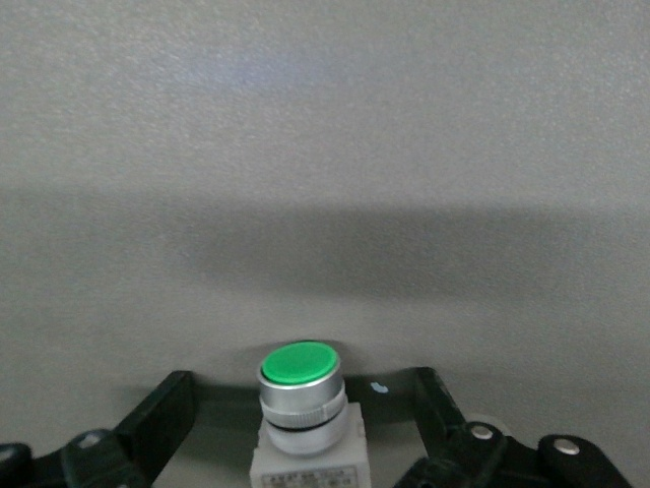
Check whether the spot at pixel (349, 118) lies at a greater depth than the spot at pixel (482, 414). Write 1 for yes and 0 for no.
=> 0
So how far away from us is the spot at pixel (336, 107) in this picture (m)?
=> 0.123
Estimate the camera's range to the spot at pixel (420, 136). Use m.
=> 0.125
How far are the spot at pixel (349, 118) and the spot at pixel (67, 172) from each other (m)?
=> 0.093
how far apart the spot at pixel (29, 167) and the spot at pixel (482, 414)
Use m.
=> 0.180
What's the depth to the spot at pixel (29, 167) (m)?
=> 0.126
